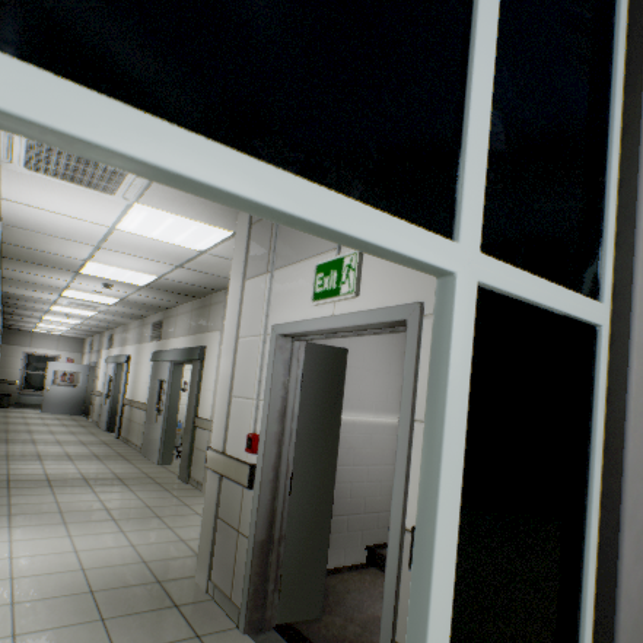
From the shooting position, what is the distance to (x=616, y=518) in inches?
51.0

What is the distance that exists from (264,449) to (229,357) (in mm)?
1059

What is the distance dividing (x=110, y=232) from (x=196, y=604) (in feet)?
13.3

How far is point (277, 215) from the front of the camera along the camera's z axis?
84 cm

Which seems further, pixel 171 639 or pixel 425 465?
pixel 171 639

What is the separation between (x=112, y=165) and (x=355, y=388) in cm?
418

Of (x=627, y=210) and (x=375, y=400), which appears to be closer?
(x=627, y=210)

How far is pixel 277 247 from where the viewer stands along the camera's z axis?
370 centimetres

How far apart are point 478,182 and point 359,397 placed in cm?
383

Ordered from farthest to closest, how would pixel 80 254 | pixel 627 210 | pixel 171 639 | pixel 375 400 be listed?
pixel 80 254, pixel 375 400, pixel 171 639, pixel 627 210

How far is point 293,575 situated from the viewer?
3312mm

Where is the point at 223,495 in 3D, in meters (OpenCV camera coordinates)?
(-0.79, 1.44, 3.79)

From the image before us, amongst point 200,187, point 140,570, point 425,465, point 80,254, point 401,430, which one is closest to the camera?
point 200,187

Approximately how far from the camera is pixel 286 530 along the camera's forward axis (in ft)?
10.9

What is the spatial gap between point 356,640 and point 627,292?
2952 mm

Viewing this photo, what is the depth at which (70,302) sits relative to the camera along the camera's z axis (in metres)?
10.9

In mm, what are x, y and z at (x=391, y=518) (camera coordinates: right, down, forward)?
(332, 929, 2094)

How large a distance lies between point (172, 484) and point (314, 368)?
5368 millimetres

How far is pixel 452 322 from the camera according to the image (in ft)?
3.41

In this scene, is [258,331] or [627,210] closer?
[627,210]

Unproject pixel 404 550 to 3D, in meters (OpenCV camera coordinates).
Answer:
(0.38, 1.05, 2.02)

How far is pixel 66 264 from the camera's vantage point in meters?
7.45

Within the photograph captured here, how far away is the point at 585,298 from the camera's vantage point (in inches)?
53.6
